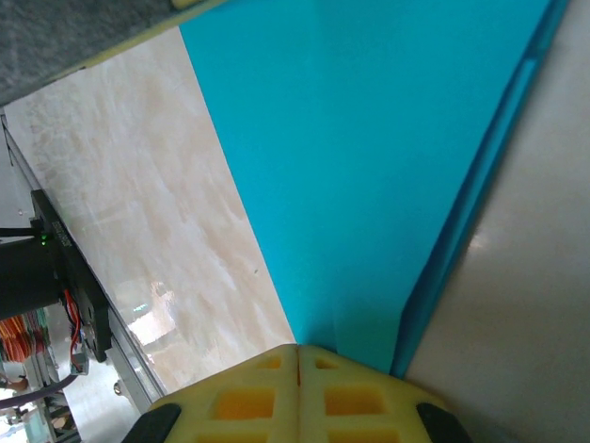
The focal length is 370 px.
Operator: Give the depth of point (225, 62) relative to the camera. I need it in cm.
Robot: approx. 9.5 cm
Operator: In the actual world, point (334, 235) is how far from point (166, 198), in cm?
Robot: approx. 8.7 cm
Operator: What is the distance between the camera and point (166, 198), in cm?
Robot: approx. 14.2 cm
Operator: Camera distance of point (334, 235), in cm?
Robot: approx. 7.9 cm
